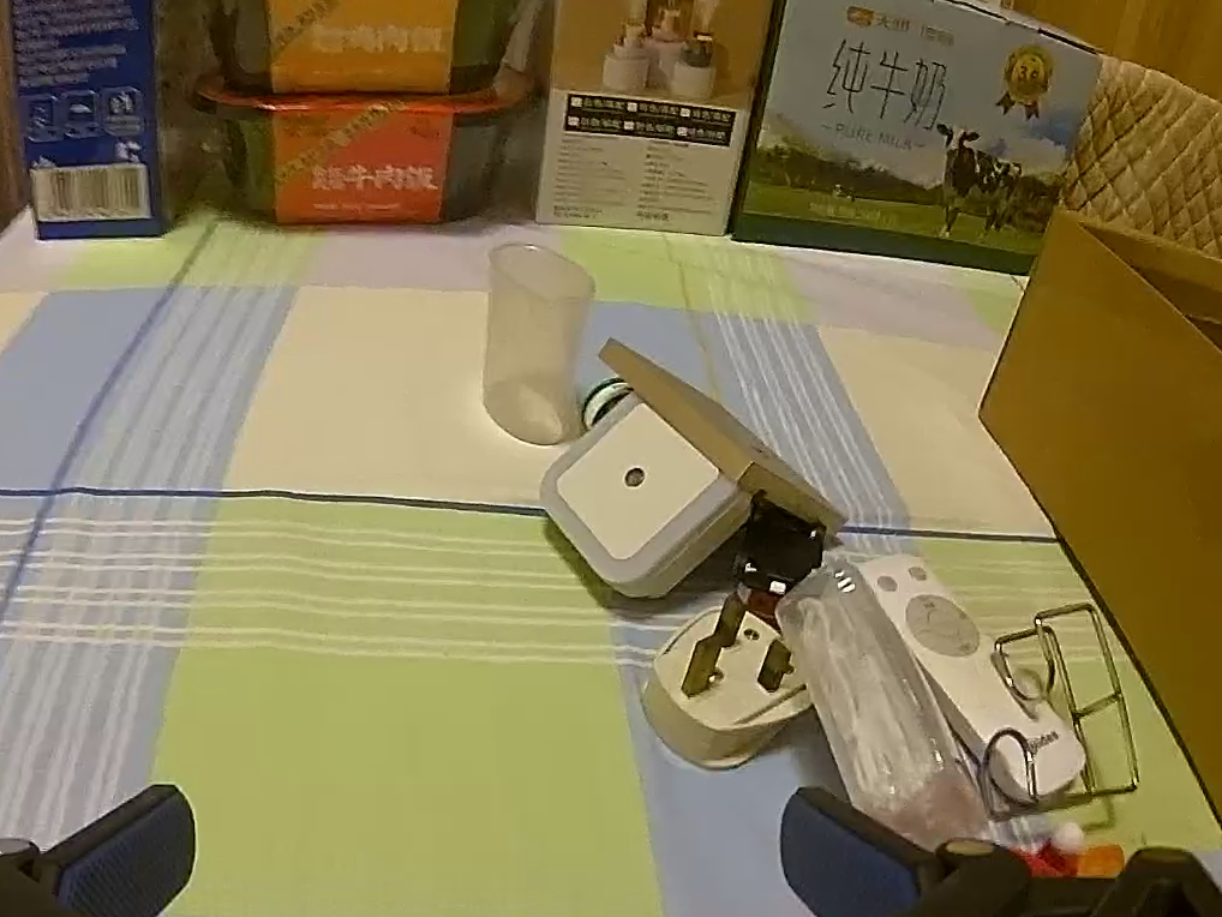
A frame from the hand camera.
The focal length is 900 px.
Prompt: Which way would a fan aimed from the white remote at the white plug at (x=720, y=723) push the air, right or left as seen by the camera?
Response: Left.

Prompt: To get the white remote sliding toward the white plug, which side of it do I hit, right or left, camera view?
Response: Right.

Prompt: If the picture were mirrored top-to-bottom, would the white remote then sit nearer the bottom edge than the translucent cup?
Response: No.

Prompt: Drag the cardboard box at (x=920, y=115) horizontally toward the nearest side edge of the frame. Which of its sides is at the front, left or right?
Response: Right.

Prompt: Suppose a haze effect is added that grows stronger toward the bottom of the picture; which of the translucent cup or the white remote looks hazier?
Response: The white remote.

